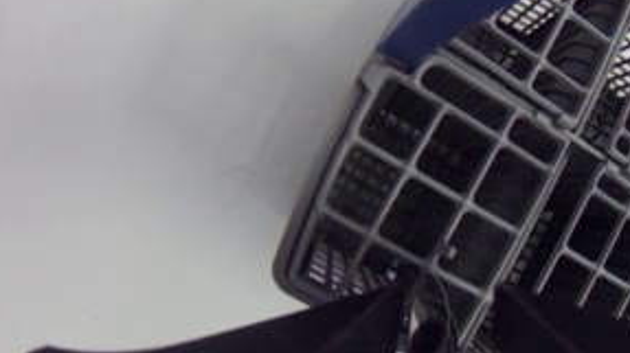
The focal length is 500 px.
pixel (x=80, y=231) z-depth = 24.8 centimetres
nearer of pixel (x=249, y=115) and pixel (x=466, y=5) = pixel (x=466, y=5)
nearer the camera, pixel (x=396, y=108) or pixel (x=126, y=209) = pixel (x=396, y=108)
pixel (x=200, y=205) camera distance = 24.6 centimetres
measured distance pixel (x=396, y=108) to pixel (x=466, y=5) = 5.2 centimetres
